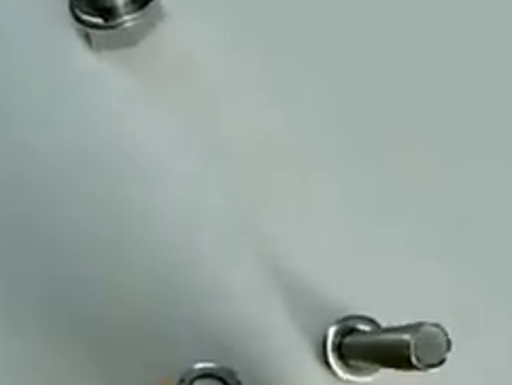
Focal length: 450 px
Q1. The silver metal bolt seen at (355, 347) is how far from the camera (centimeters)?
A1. 10.5

